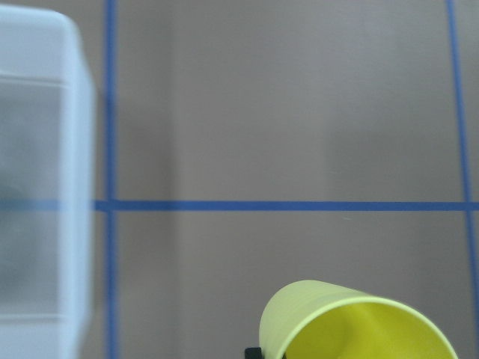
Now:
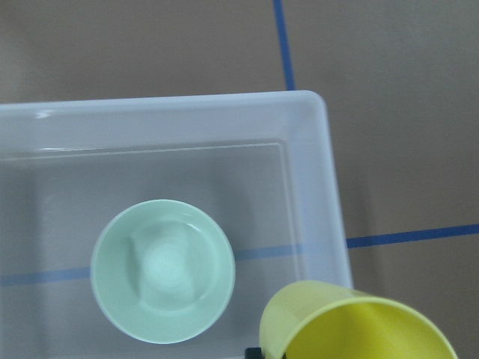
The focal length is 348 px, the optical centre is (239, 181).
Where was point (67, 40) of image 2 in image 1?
out of view
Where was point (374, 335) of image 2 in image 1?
moved
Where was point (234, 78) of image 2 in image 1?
out of view
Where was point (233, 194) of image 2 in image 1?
out of view
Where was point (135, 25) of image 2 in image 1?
out of view
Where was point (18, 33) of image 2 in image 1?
out of view
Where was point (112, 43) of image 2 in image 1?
out of view
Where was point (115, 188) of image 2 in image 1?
out of view
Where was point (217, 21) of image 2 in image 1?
out of view
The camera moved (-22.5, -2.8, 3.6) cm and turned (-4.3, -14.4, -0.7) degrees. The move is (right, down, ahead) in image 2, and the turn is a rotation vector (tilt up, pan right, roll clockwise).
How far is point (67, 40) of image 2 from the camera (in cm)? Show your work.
Same point in image 1: out of view, so can't triangulate
Depth: about 33.7 cm
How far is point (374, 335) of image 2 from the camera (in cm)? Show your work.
Same point in image 1: it moved, so can't triangulate
Depth: about 18.7 cm
